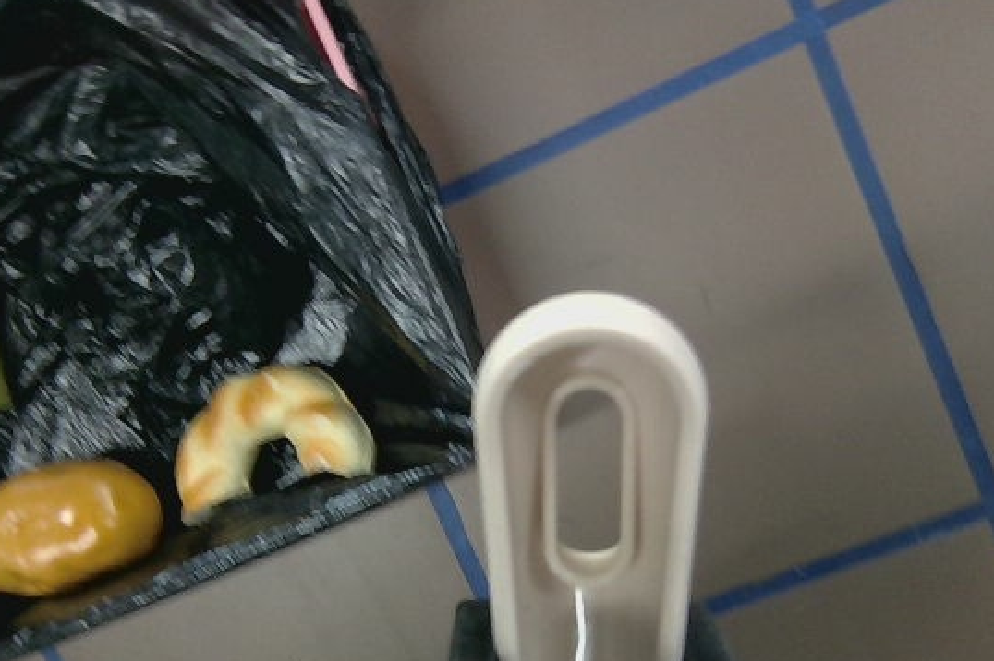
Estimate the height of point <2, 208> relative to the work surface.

2.1 centimetres

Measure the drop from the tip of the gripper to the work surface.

26.0 centimetres

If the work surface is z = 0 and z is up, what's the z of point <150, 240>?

2.0 centimetres

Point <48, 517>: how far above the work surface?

6.3 centimetres

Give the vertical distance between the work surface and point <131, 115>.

2.9 centimetres

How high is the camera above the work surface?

41.3 centimetres

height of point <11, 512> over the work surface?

6.3 centimetres

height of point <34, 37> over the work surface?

6.8 centimetres

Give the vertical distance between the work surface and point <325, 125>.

9.8 centimetres

